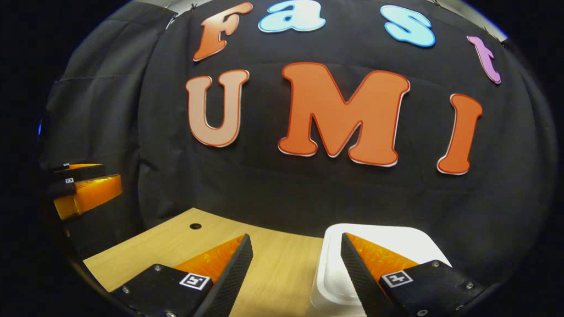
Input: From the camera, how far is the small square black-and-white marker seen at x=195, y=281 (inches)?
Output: 2.4 inches.
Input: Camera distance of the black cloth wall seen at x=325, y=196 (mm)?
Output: 506 millimeters.
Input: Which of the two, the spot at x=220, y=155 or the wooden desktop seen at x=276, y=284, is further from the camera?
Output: The spot at x=220, y=155.
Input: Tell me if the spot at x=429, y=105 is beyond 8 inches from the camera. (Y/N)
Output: Y.
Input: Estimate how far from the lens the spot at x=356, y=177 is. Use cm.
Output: 46.0 centimeters.
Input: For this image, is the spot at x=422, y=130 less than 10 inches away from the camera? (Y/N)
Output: N.
